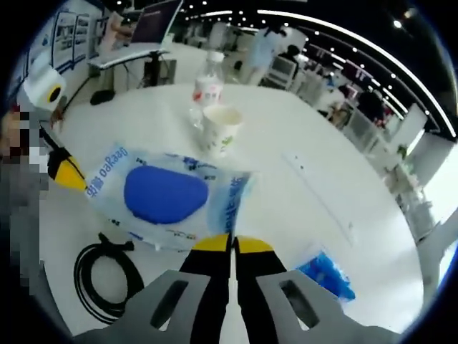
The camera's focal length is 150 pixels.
The longest measurement of the paper cup is around 0.099 meters.
